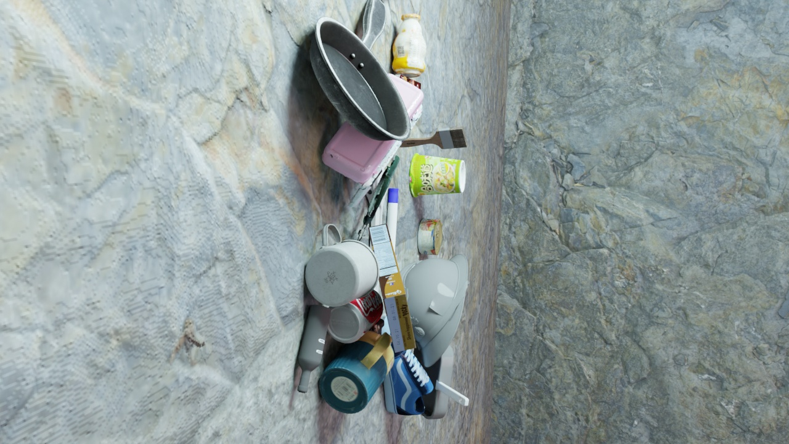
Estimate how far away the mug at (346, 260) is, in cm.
76.8
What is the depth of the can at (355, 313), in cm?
85.3
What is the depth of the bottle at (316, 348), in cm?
74.8
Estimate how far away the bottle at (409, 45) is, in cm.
103.9
